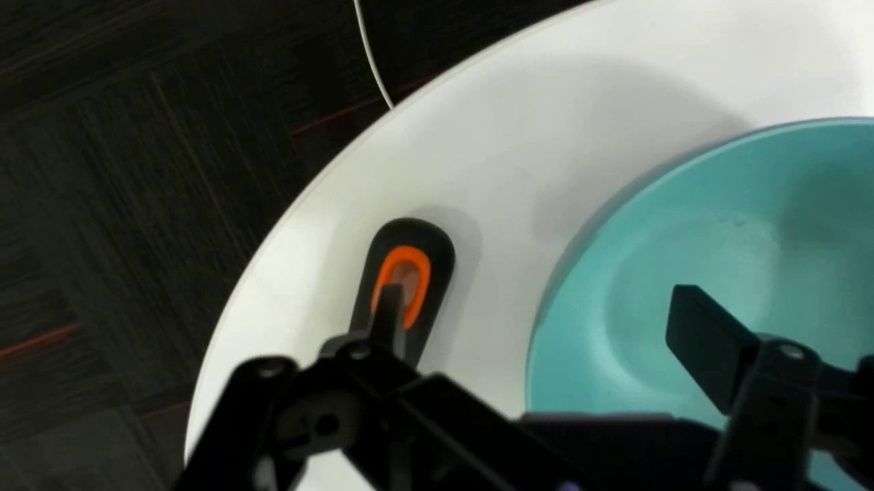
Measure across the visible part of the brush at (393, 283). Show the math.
Physical size ≈ 3.6 cm
Edge pixels: (362, 272), (442, 302)
Size in pixels = sqrt((442 - 362)^2 + (302 - 272)^2) = 85 px
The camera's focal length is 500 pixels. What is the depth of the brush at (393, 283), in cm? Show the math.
Depth = focal length * physical size / size in pixels = 500 * 3.6 / 85 = 21.2 cm
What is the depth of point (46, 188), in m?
1.01
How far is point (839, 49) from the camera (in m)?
0.20
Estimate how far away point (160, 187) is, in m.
0.99
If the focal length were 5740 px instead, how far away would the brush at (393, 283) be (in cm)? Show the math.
Depth = focal length * physical size / size in pixels = 5740 * 3.6 / 85 = 243.1 cm
